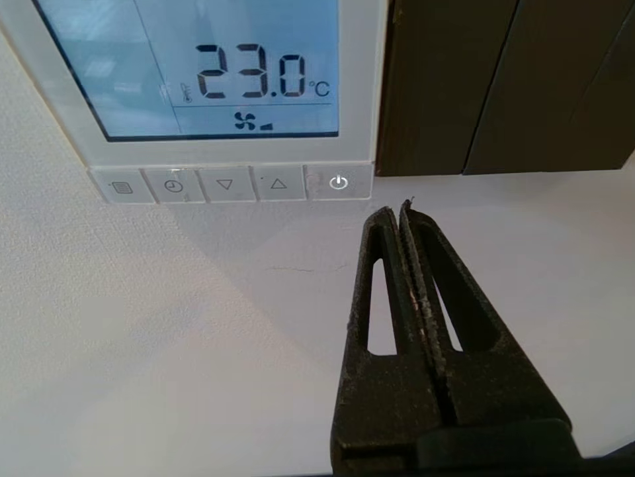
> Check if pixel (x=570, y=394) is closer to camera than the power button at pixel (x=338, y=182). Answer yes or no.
No.
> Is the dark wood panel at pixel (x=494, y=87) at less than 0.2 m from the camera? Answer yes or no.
Yes.
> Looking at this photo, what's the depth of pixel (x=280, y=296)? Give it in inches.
8.6 in.
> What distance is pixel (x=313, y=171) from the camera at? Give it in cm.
12.6 cm.
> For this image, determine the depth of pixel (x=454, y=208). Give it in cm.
16.5 cm.
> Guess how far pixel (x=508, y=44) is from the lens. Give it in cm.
10.2 cm.
